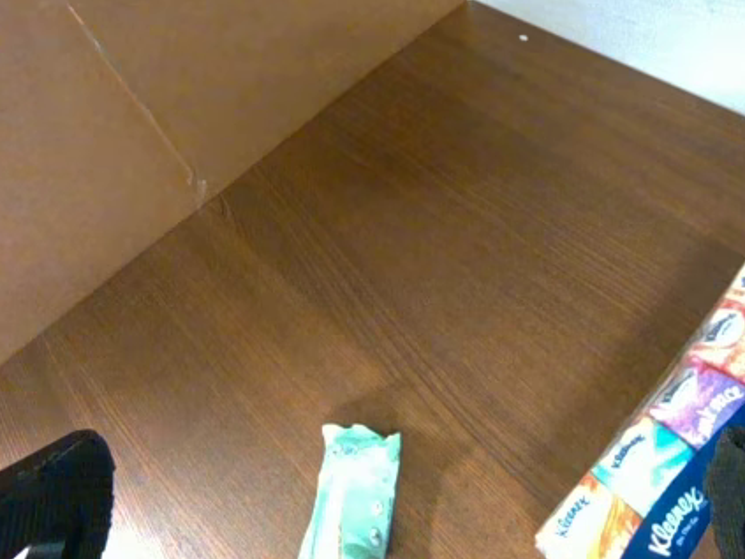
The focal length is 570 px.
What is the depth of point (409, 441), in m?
0.443
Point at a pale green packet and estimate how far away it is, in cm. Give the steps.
Location: (351, 521)
Opposite edges: (316, 497), (392, 510)
Size in the image = √((392 - 316)² + (510 - 497)²) = 77 px
Actual size ≈ 5.4 cm
Depth = focal length · actual size / size in the image = 570 · 5.4 / 77 = 40.0 cm
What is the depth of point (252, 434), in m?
0.466
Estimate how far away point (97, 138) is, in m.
0.493
